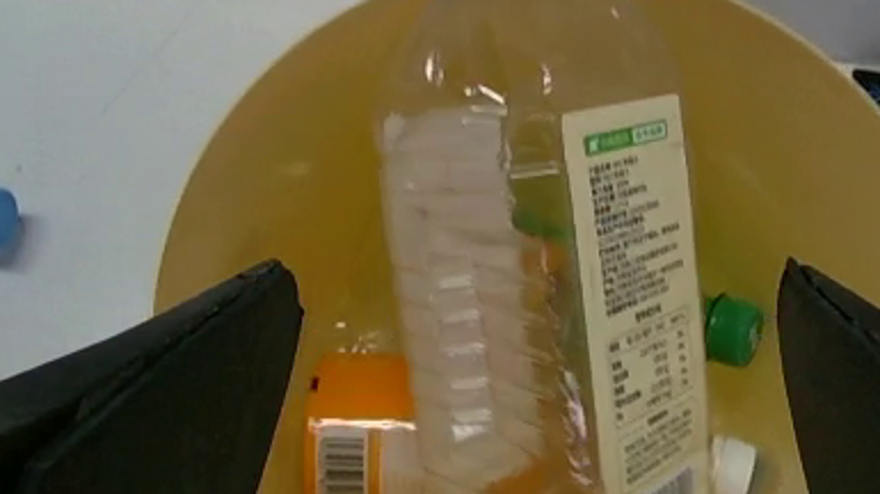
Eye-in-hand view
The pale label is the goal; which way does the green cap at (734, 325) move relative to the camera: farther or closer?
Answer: closer
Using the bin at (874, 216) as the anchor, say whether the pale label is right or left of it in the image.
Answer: left
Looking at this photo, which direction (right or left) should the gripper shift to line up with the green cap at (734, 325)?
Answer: right
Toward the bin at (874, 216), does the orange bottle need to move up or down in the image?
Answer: up
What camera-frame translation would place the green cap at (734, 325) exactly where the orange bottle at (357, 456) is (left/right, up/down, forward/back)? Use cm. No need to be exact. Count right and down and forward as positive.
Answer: (-15, +3, -9)
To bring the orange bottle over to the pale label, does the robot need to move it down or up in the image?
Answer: up
